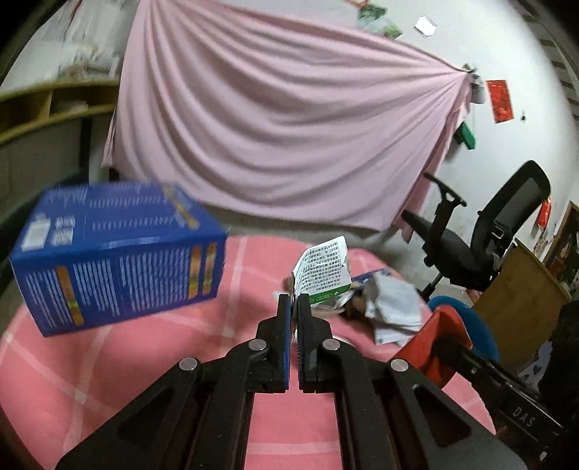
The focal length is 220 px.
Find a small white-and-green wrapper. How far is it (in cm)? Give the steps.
Position in the image: (320, 273)
Opposite edges: (294, 282), (347, 262)
Size in the image = sqrt((347 - 294)**2 + (282 - 262)**2) = 57 px
True size ~ 3.5 cm
Depth = focal length * true size / size in the image = 220 * 3.5 / 57 = 13.5 cm
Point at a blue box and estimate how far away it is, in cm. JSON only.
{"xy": [103, 253], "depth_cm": 11.9}
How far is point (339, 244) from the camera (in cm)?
14.0
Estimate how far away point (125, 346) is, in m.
0.131
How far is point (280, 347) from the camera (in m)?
0.078
